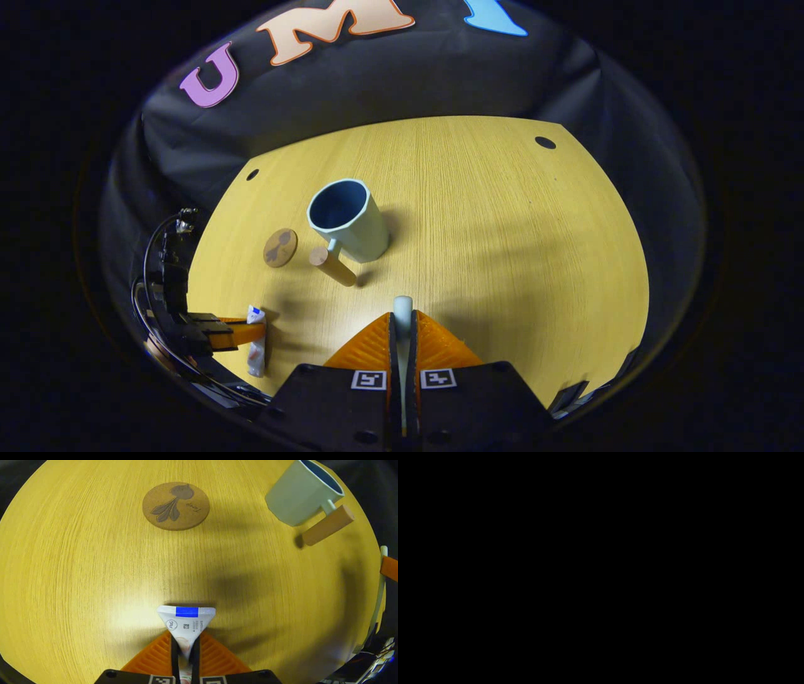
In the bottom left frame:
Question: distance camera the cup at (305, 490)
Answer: ~126 millimetres

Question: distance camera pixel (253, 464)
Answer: ~229 millimetres

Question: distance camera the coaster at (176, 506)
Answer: ~176 millimetres

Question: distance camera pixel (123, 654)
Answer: ~133 millimetres

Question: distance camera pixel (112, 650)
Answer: ~132 millimetres

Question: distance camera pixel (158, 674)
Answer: ~76 millimetres

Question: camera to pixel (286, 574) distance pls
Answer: ~182 millimetres

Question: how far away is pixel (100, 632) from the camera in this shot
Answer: ~134 millimetres

